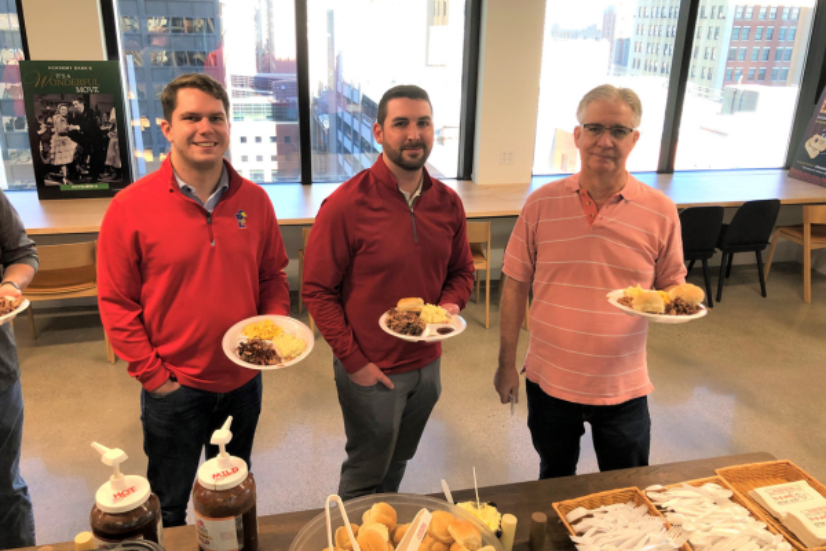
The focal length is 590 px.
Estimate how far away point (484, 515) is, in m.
1.257
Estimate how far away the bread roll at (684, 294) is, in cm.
172.3
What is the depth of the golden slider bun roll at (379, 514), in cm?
111.8
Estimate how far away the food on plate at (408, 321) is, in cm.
181.6
